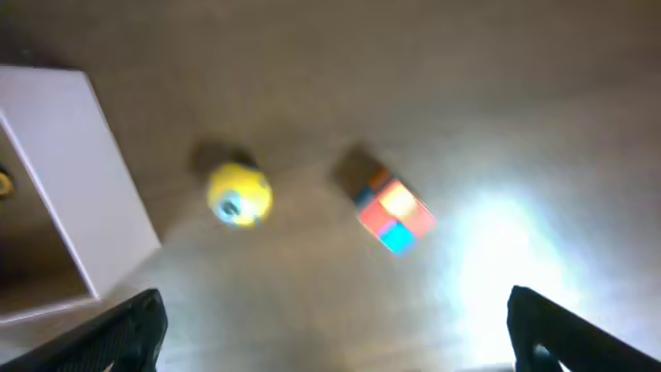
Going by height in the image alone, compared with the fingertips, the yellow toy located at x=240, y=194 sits higher.
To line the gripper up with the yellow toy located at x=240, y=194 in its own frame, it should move 0.077 m to the left and 0.058 m down.
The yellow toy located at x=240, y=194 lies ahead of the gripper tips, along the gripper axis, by 0.189 m.
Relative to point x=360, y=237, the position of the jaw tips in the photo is lower.
